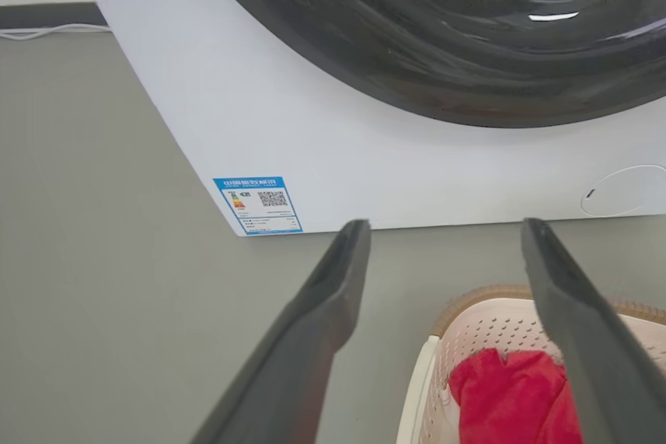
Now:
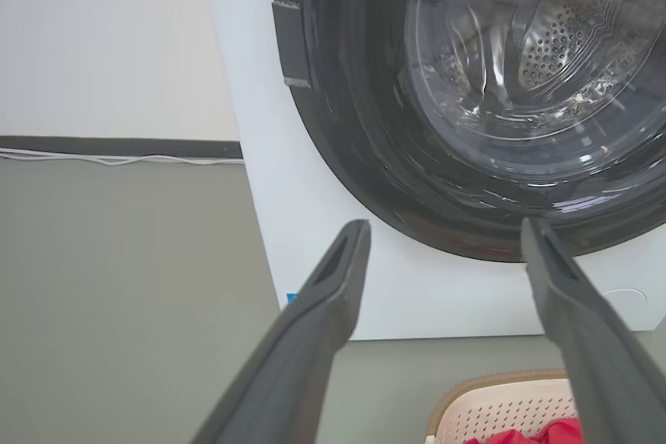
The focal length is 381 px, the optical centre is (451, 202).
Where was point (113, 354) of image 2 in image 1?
[31, 259]
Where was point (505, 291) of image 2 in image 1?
[493, 171]
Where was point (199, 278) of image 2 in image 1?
[127, 167]
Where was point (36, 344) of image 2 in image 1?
out of view
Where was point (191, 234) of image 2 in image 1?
[116, 116]
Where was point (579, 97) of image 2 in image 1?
out of view
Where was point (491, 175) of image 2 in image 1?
out of view
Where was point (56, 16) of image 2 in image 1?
out of view
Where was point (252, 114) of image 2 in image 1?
out of view
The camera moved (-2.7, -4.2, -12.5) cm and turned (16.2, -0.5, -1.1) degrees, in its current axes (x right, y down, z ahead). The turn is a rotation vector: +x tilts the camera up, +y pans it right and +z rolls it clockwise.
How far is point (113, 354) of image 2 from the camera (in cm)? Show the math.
Match in image 1: (31, 259)
Lens distortion: too large to triangulate
Estimated depth ≈ 55.5 cm
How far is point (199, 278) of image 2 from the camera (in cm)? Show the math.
Match in image 1: (127, 167)
Lens distortion: too large to triangulate
Estimated depth ≈ 68.9 cm
